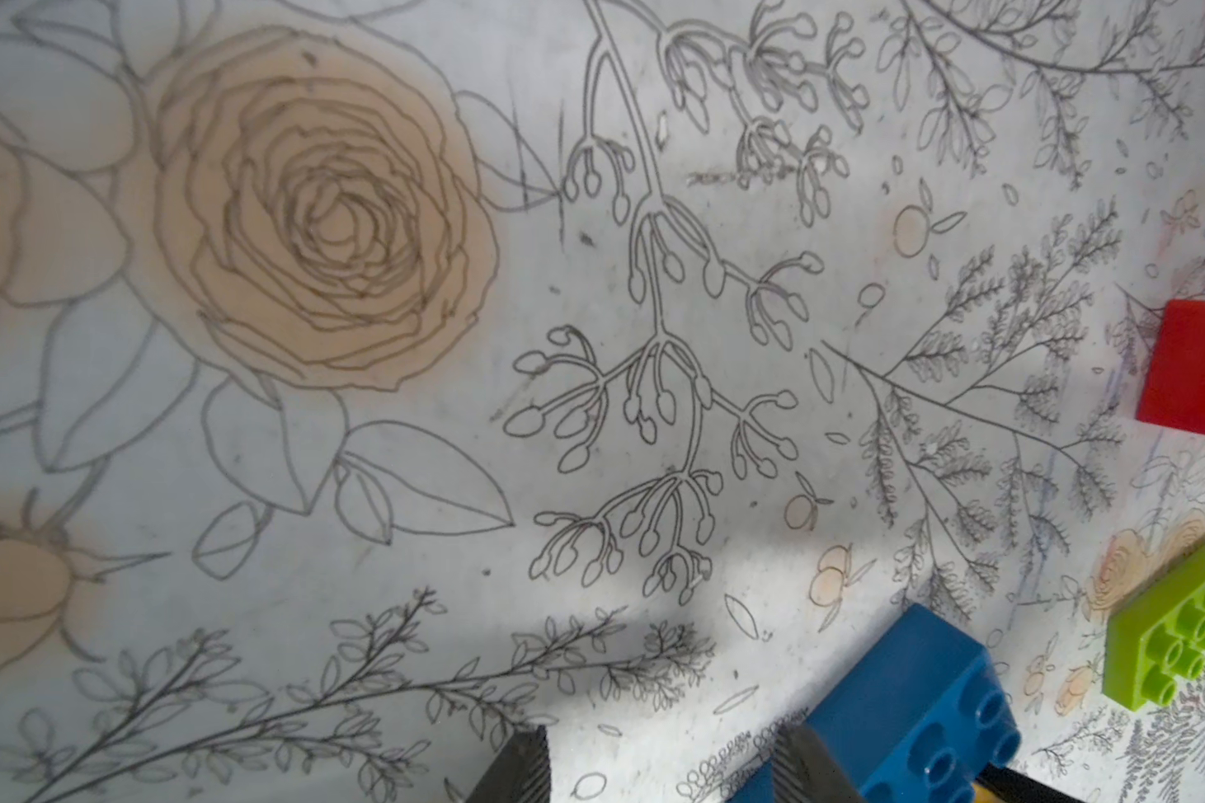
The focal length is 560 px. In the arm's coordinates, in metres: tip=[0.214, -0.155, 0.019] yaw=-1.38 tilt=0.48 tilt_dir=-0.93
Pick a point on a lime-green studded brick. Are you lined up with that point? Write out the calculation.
Lime-green studded brick: at (1174, 627)
Going straight down, the gripper lands at: (627, 705)
Gap right in the image: about 0.187 m
Gap up in the image: about -0.030 m (as if seen from straight overhead; perspective puts the point's pixel above the landing spot)
Image right, in the arm's axes = (cos(yaw), sin(yaw)) = (cos(-1.38), sin(-1.38)) = (0.190, -0.982)
Image up, in the arm's axes = (-sin(yaw), cos(yaw)) = (0.982, 0.190)
Move = gap right * image right + gap up * image up = 0.187 * (0.190, -0.982) + (-0.030) * (0.982, 0.190) = (0.006, -0.189) m
Target = tip + move = (0.214, -0.155) + (0.006, -0.189) = (0.220, -0.344) m
Distance to move = sqrt(0.006^2 + (-0.189)^2) = 0.189 m
Lined up (within 0.02 m)? 0.189 >= 0.02, so no
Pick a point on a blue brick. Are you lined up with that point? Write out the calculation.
Blue brick: at (910, 720)
Going straight down, the gripper lands at: (627, 705)
Gap right in the image: about 0.057 m
Gap up in the image: about -0.011 m
Image right, in the arm's axes = (cos(yaw), sin(yaw)) = (cos(-1.38), sin(-1.38)) = (0.190, -0.982)
Image up, in the arm's axes = (-sin(yaw), cos(yaw)) = (0.982, 0.190)
Move = gap right * image right + gap up * image up = 0.057 * (0.190, -0.982) + (-0.011) * (0.982, 0.190) = (0.000, -0.058) m
Target = tip + move = (0.214, -0.155) + (0.000, -0.058) = (0.214, -0.213) m
Distance to move = sqrt(0.000^2 + (-0.058)^2) = 0.058 m
Lined up (within 0.02 m)? 0.058 >= 0.02, so no
